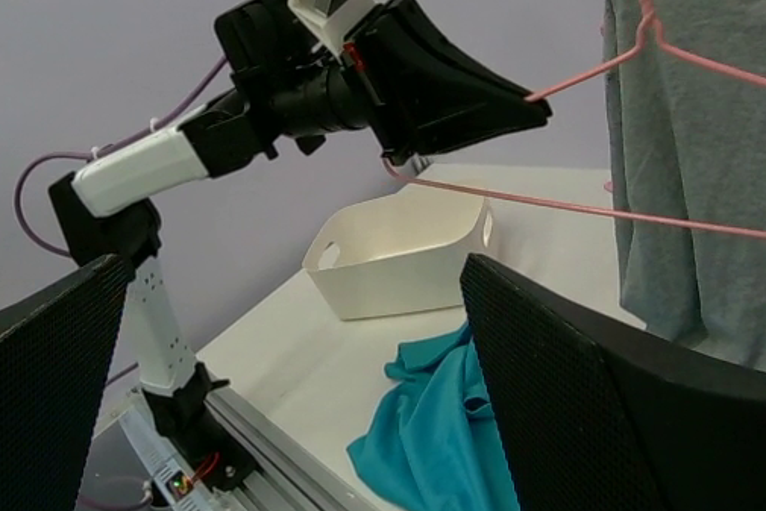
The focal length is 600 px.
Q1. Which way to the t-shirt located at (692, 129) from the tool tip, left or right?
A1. Right, judging by the image.

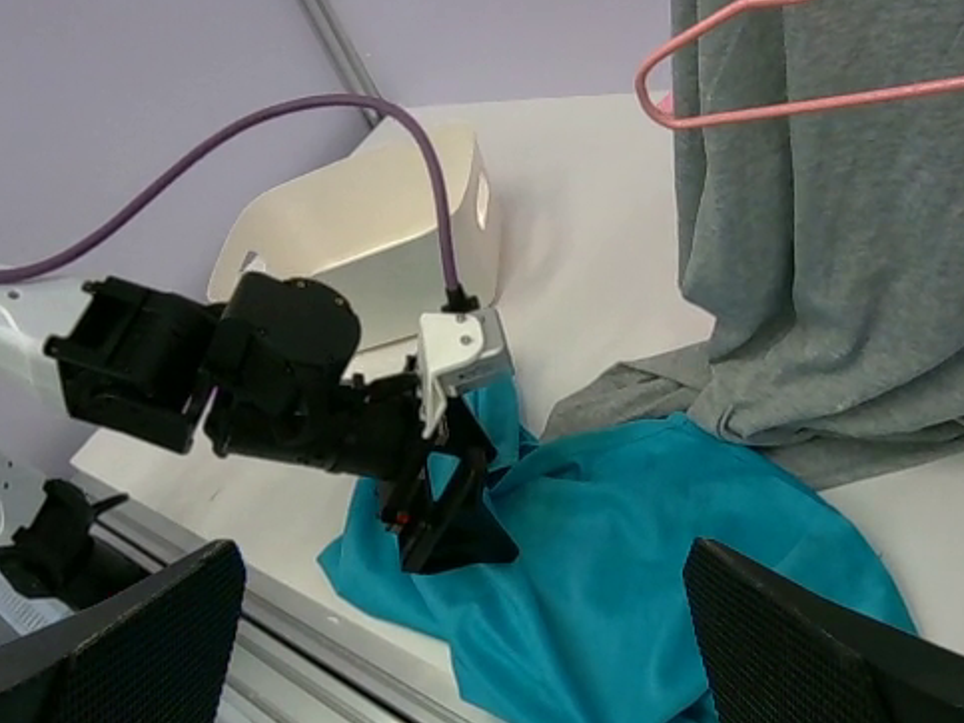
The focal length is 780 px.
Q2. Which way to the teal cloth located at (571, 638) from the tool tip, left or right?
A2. Right, judging by the image.

